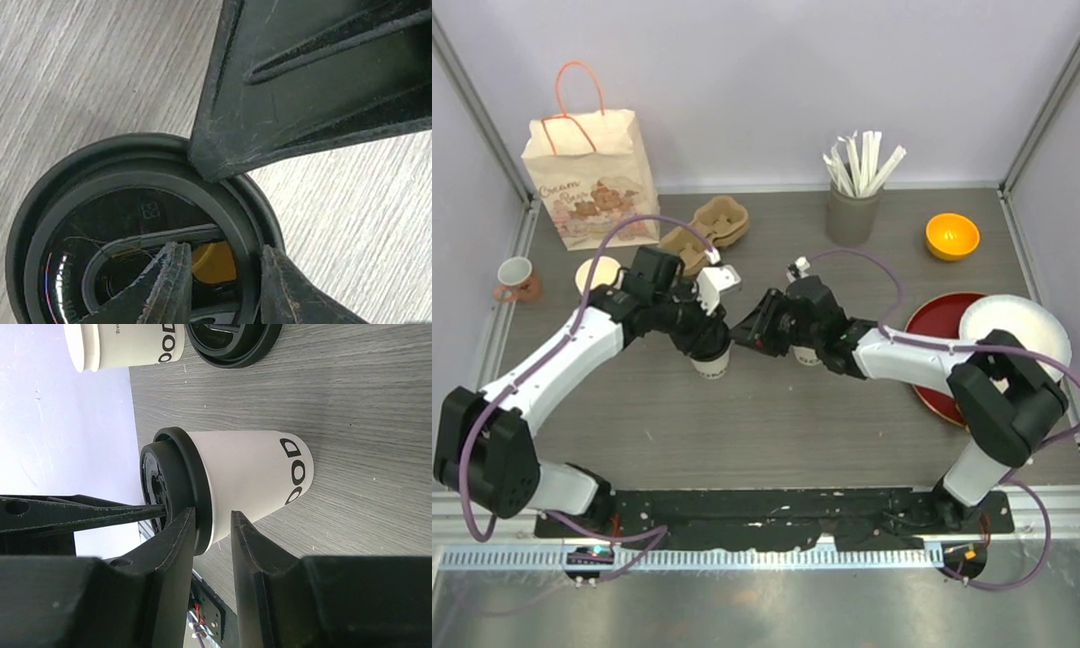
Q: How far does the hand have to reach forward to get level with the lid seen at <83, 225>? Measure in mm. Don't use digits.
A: nine millimetres
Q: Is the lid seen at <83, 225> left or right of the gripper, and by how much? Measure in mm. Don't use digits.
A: left: forty-three millimetres
